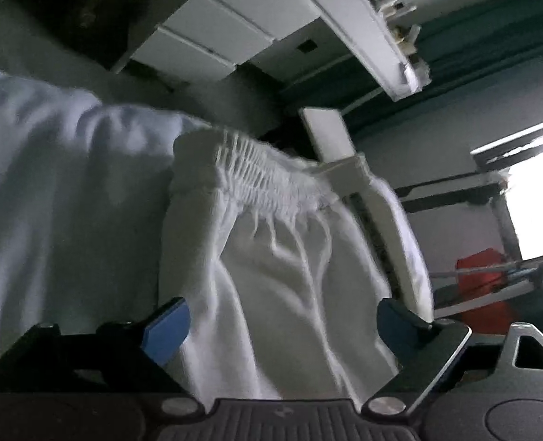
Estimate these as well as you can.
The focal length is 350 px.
| the point at (99, 85) compared to the point at (517, 61), nearer | the point at (99, 85) |
| the point at (80, 67) z-depth | 94.1 centimetres |
| the point at (369, 222) distance from viewpoint | 43.4 centimetres |
| the point at (508, 346) or the point at (270, 115) in front | the point at (508, 346) |
| camera depth of the point at (271, 65) | 182.5 centimetres |
